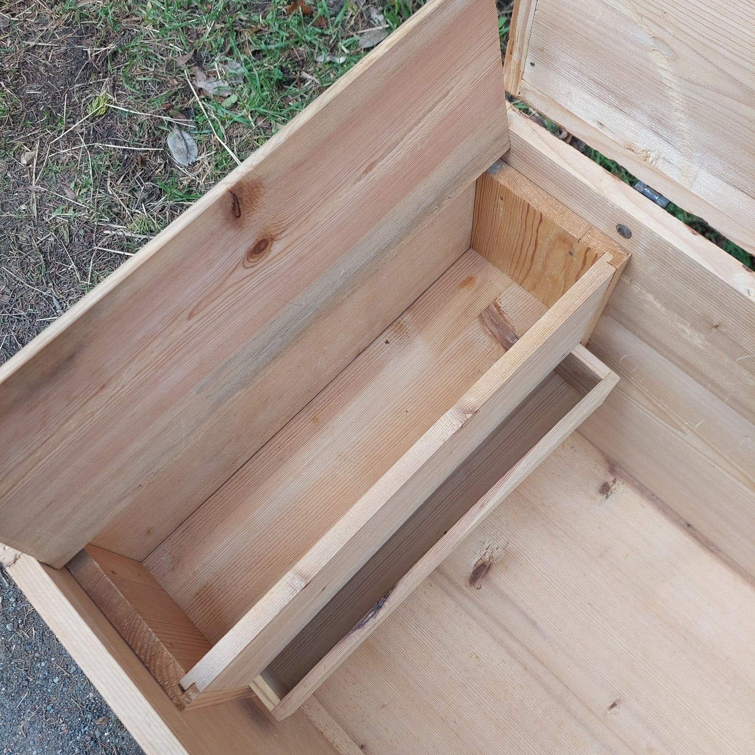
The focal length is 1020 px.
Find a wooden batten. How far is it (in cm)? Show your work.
Location: (436, 527)
Endpoints: (267, 703), (600, 364)
Size in pixels = sqrt((600 - 267)**2 + (703 - 364)**2) = 475 px
Actual size ~ 39.6 cm
Distance from the camera = focal length * actual size / size in pixels = 1020 * 39.6 / 475 = 85.0 cm
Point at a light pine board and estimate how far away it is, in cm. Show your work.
Location: (344, 485)
Endpoints: (182, 682), (608, 255)
Size in pixels = sqrt((608 - 182)**2 + (682 - 255)**2) = 603 px
Actual size ~ 46.6 cm
Distance from the camera = focal length * actual size / size in pixels = 1020 * 46.6 / 603 = 78.8 cm
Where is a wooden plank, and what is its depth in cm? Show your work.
Location: (402, 490)
Endpoints: (202, 690), (613, 267)
Size in pixels = sqrt((613 - 202)**2 + (690 - 267)**2) = 590 px
Actual size ~ 41.9 cm
Distance from the camera = focal length * actual size / size in pixels = 1020 * 41.9 / 590 = 72.4 cm
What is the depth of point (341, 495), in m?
0.84
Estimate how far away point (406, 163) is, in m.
0.73
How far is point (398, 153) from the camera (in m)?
0.72
